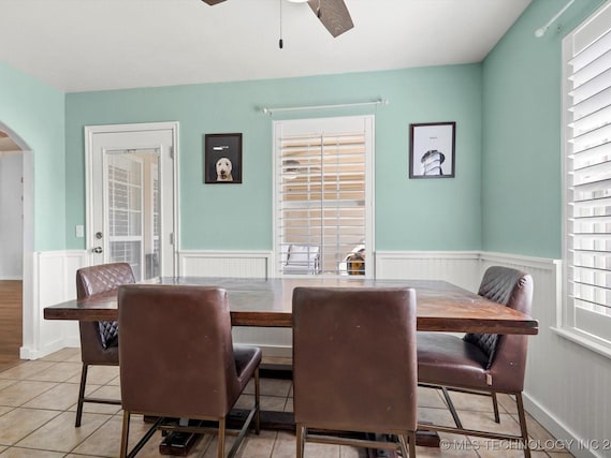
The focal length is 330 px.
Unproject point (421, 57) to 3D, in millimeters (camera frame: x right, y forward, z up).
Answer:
(950, 2769, 1415)

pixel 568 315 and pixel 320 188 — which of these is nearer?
pixel 568 315

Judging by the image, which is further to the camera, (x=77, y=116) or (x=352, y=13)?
(x=77, y=116)

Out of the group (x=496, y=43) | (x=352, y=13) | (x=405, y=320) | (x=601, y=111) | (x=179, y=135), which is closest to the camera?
(x=405, y=320)

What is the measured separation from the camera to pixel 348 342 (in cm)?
118

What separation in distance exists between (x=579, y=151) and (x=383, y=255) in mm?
1533

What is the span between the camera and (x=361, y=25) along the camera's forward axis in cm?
230

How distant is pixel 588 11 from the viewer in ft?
5.49

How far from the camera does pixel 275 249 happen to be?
10.1 ft

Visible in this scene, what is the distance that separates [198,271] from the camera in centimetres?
315

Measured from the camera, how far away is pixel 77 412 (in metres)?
1.85

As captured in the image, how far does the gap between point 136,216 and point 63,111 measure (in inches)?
52.1

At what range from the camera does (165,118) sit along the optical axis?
10.5 feet

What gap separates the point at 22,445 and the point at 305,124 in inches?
115

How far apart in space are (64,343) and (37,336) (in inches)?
14.1

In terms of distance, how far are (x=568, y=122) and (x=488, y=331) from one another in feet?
4.32

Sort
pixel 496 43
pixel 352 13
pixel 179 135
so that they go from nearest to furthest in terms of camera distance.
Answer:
pixel 352 13, pixel 496 43, pixel 179 135

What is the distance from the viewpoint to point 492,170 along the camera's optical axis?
2.71 metres

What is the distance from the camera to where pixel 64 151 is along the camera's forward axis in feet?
10.8

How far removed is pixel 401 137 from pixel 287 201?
45.6 inches

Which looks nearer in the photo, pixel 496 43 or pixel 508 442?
pixel 508 442

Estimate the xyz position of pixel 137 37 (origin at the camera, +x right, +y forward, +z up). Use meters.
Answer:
(-1.23, 2.37, 1.41)

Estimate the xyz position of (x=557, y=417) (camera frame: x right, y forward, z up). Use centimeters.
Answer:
(138, 187, -103)
